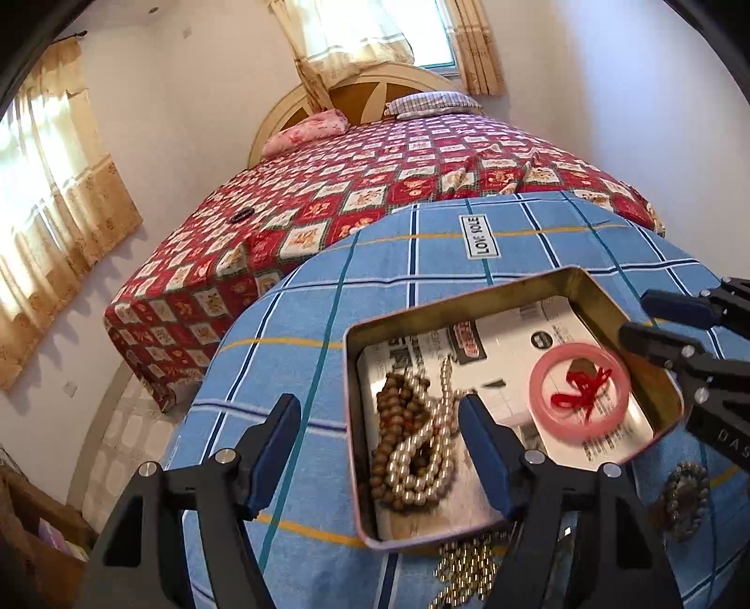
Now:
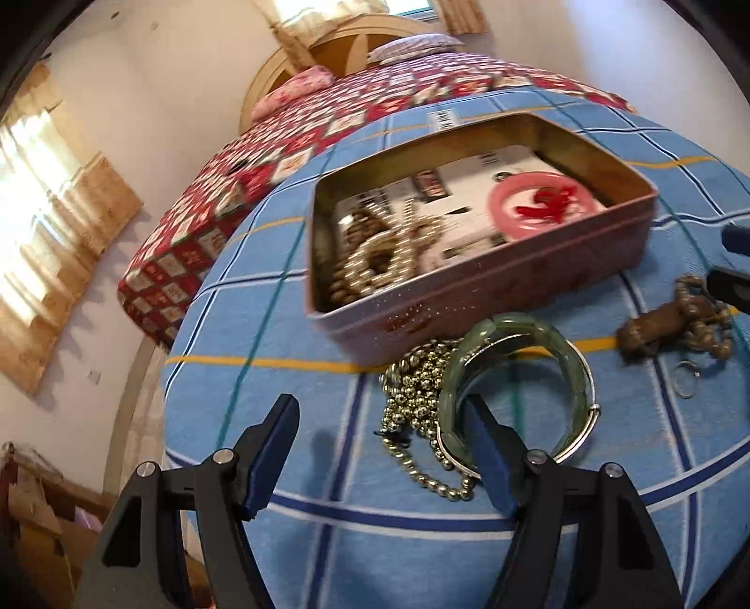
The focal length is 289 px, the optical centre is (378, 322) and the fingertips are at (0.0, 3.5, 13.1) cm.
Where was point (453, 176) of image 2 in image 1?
[490, 330]
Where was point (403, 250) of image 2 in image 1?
[443, 449]
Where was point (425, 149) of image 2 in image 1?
[467, 301]
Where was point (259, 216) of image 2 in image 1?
[270, 320]
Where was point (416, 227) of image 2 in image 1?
[452, 409]
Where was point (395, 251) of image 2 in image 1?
[433, 446]
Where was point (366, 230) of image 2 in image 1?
[404, 409]
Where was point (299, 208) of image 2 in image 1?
[318, 329]
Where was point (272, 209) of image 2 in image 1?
[285, 315]
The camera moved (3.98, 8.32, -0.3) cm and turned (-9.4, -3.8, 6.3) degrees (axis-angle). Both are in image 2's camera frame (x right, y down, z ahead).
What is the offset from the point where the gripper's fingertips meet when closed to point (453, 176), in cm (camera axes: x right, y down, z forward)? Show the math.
Match in image 1: (490, 330)
Lens distortion: too large to triangulate
Depth ≈ 21.2 cm
Right of the camera ≈ 6.3 cm
Down from the camera ≈ -12.2 cm
From the fingertips = (right, down, depth) - fingertips = (6.3, -12.2, 21.2) - (0.0, 3.5, 13.1) = (6.3, -15.7, 8.1) cm
Between the fingers? no
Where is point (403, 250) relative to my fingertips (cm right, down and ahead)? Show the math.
Match in image 1: (443, 449)
Lens distortion: too large to triangulate
Depth ≈ 16.1 cm
Right of the camera = (x - centre x) * depth / focal length = (403 - 378) * 16.1 / 289 = 1.4 cm
Down from the camera = (y - centre y) * depth / focal length = (250 - 322) * 16.1 / 289 = -4.0 cm
From the fingertips = (right, down, depth) - fingertips = (1.4, -4.0, 16.1) - (0.0, 3.5, 13.1) = (1.4, -7.5, 3.0) cm
Between the fingers? no
